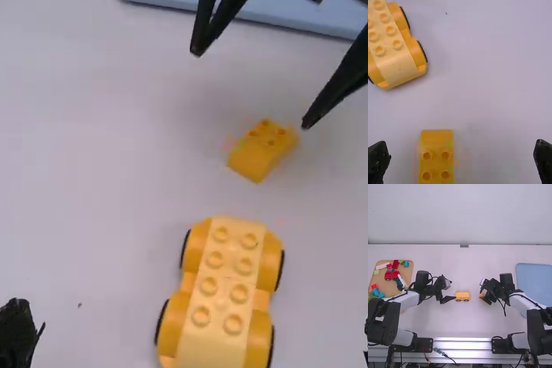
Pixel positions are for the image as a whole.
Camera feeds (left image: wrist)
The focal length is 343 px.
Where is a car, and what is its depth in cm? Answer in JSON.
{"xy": [222, 311], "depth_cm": 16.9}
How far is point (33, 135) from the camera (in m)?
0.300
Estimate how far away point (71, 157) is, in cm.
28.3
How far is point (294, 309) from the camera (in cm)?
20.9
